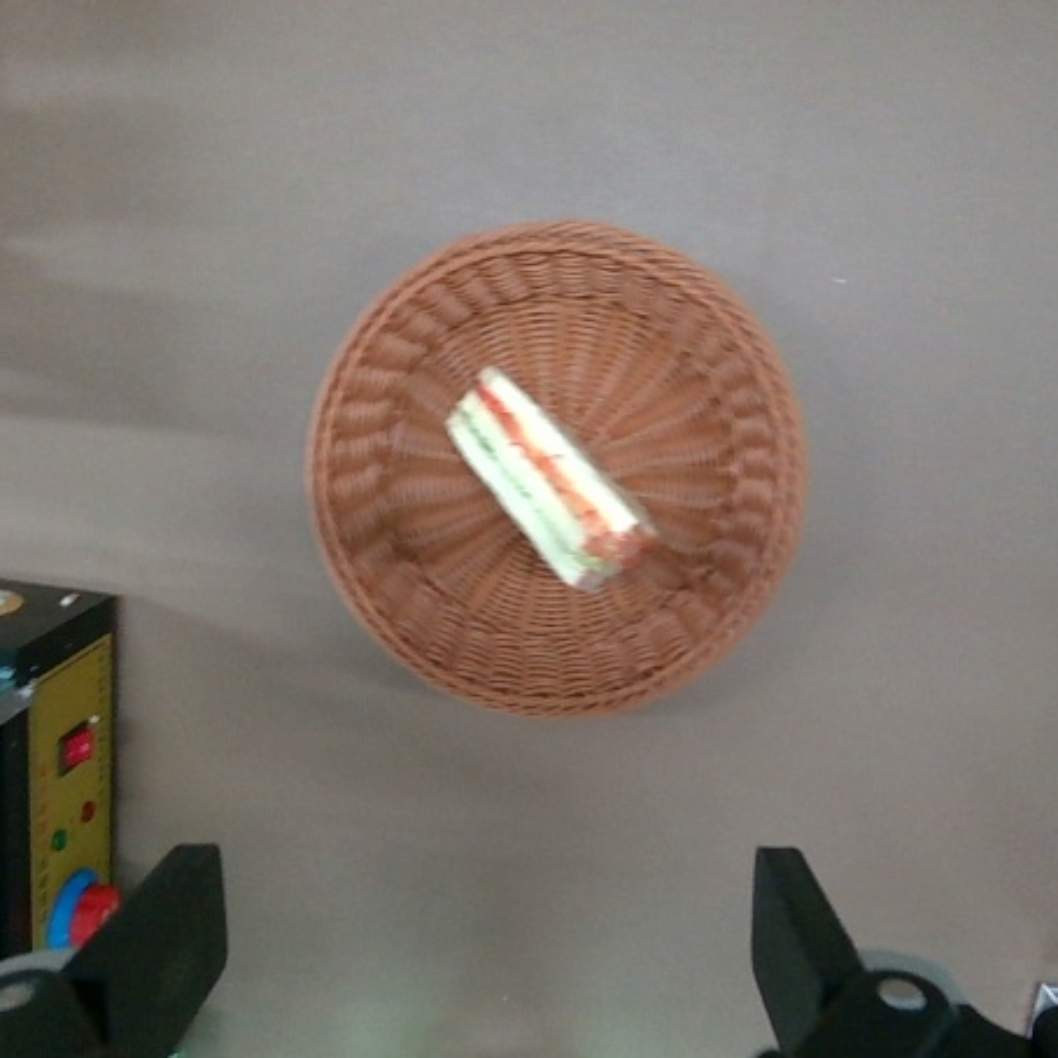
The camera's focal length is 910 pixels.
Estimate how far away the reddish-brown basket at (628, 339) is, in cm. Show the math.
True span ≈ 29.0 cm
Edges: (383, 294), (732, 644)
Span in the image = √((732 − 383)² + (644 − 294)²) = 494 px
Distance from the camera = focal length × true span / span in the image = 910 × 29.0 / 494 = 53.4 cm
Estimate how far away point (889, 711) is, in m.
0.623
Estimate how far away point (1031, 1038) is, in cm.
10.0
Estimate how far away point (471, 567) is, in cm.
58.6
